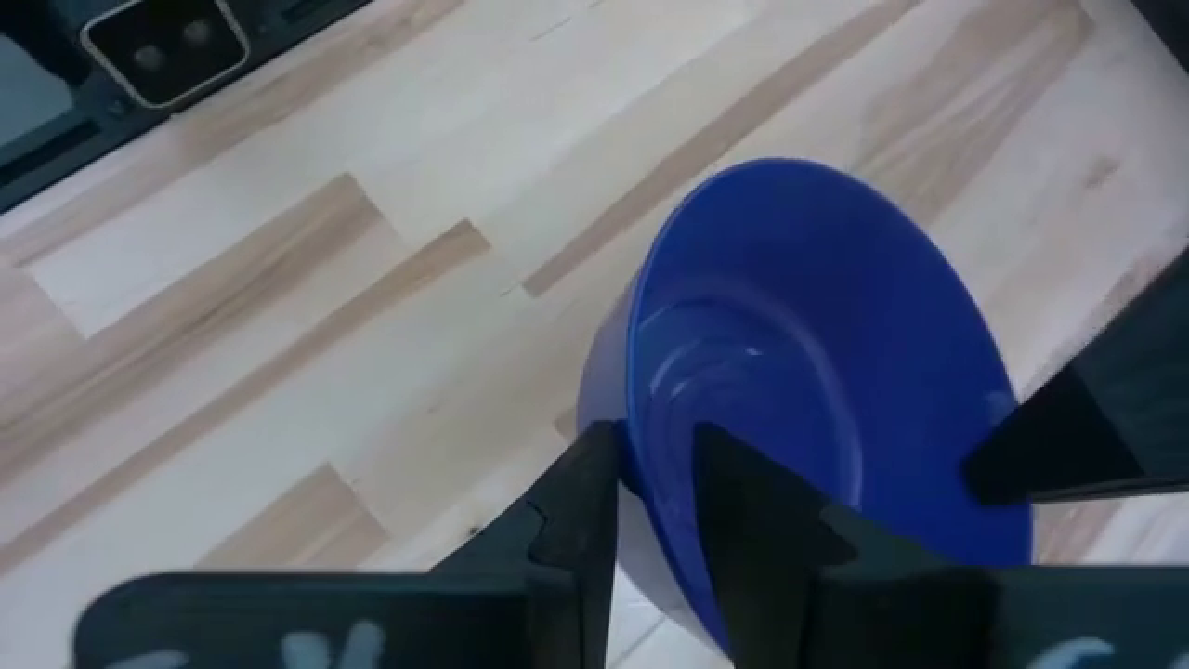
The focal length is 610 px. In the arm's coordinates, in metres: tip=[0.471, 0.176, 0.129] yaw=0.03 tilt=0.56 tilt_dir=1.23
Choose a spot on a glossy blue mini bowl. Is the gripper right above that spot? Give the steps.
Glossy blue mini bowl: at (794, 333)
Going straight down, the gripper lands at: (547, 437)
Error right in the image ≈ 0.050 m
Error up in the image ≈ 0.028 m
Image right, in the arm's axes = (cos(yaw), sin(yaw)) = (cos(0.03), sin(0.03)) = (1.000, 0.030)
Image up, in the arm's axes = (-sin(yaw), cos(yaw)) = (-0.030, 1.000)
Move = error right · image right + error up · image up = 0.050 · (1.000, 0.030) + 0.028 · (-0.030, 1.000) = (0.049, 0.030) m
Goal = tip + move = (0.471, 0.176) + (0.049, 0.030) = (0.520, 0.206) m
Length of the move = √(0.049² + 0.030²) = 0.057 m
Lined up (within 0.02 m)? 0.057 ≥ 0.02, so no
